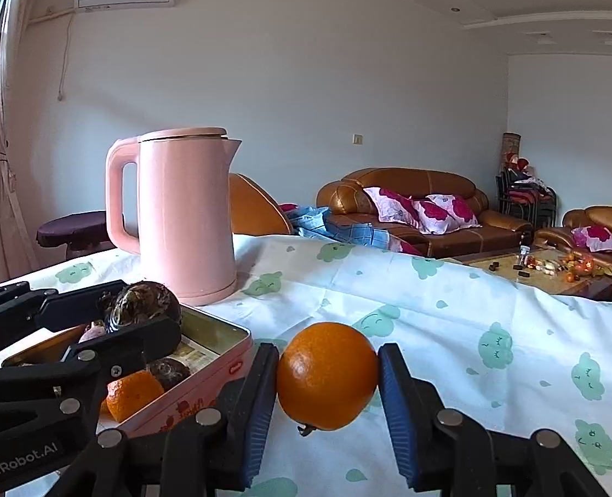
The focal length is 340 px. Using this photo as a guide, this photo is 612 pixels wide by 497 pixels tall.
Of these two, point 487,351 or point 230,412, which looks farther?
point 487,351

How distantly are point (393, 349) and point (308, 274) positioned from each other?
1.187 feet

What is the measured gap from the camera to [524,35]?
2.859 meters

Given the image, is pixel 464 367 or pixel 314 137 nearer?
pixel 464 367

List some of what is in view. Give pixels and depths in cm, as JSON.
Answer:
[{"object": "cloud-patterned tablecloth", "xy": [485, 353], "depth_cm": 31.8}, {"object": "tin box", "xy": [212, 370], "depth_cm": 23.2}]

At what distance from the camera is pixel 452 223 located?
8.786 ft

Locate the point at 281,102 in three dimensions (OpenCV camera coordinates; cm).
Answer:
(-21.3, -119.5, 257.7)

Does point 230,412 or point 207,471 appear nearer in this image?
point 207,471

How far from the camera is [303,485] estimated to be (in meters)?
0.176

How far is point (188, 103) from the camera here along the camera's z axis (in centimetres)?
225.9

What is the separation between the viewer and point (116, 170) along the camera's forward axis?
414 millimetres

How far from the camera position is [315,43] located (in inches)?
100.50

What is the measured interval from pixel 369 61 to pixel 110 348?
332.3 cm

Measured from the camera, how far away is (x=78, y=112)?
1884mm

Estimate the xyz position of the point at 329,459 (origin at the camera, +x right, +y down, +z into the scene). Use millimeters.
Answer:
(14, 144, 198)

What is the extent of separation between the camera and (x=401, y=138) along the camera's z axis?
10.401 ft

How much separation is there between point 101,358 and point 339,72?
3098 millimetres

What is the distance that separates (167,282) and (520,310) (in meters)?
0.445
